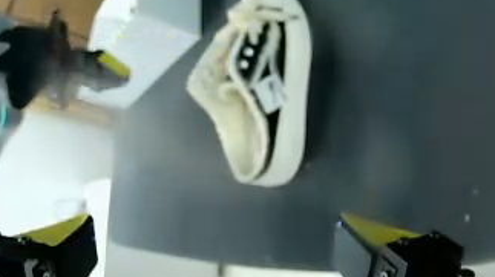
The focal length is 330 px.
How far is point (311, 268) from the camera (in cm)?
29.4
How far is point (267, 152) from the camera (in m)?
0.326
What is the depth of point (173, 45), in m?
0.640
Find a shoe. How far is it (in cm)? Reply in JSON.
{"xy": [249, 81], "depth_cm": 33.2}
